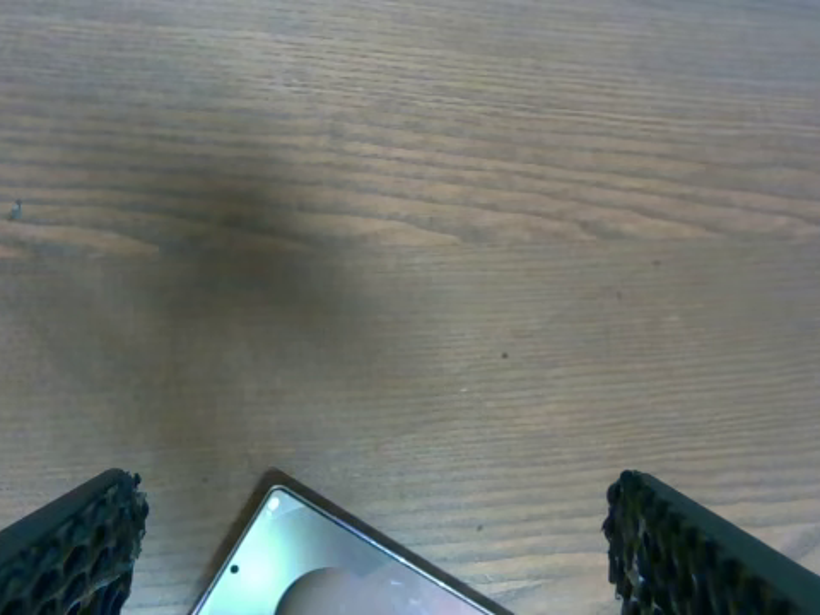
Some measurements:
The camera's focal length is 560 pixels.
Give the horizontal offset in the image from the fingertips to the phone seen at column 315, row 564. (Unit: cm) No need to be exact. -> left 3cm
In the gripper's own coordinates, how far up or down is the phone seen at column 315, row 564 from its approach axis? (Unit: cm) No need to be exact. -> down 13cm
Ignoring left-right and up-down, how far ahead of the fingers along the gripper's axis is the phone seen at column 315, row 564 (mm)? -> 95mm
